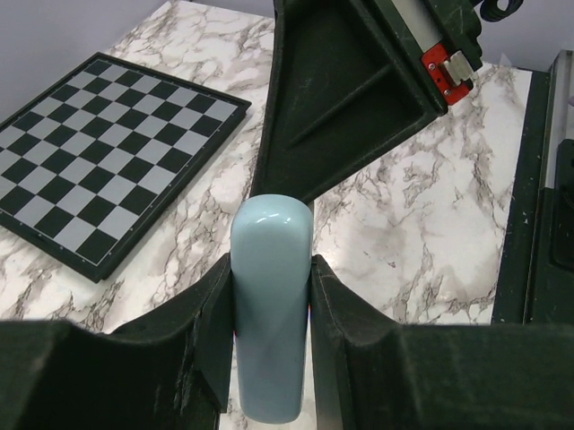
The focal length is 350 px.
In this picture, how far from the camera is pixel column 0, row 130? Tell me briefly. Looking through the camera, pixel column 0, row 130 is about 0.507 m away.
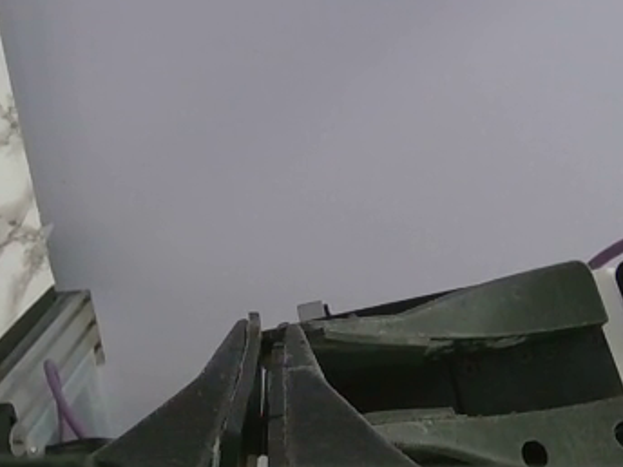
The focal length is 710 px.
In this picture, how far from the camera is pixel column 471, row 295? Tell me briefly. Looking through the camera, pixel column 471, row 295 is about 0.206 m away.
